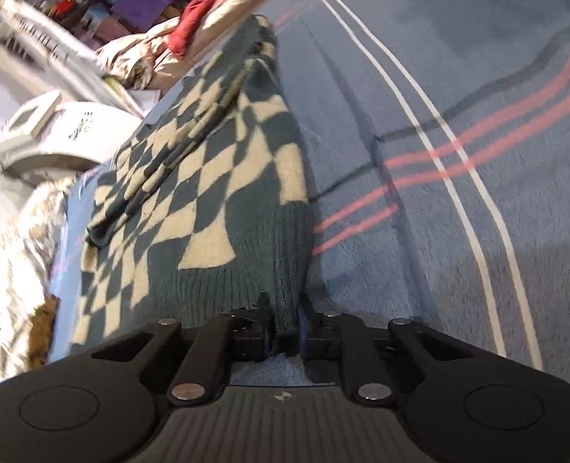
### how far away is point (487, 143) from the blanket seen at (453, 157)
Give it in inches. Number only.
0.8

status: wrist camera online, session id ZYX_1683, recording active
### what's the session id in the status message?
the session id is ZYX_1683.

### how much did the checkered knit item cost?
can't tell from a photo

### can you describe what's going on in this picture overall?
a checkered knit garment in dark and cream is lying folded on a blue-grey fabric with white and red stripes. the black tips of a gripper are at the bottom of the view, right by the garment's ribbed edge. the upper left is a blurry jumble of other things, including something bright red.

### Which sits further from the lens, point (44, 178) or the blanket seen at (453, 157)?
point (44, 178)

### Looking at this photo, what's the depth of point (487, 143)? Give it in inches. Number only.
4.8

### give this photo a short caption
a gripper reaching the ribbed edge of a checkered knit on striped fabric.

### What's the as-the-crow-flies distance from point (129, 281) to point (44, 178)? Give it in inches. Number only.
42.0

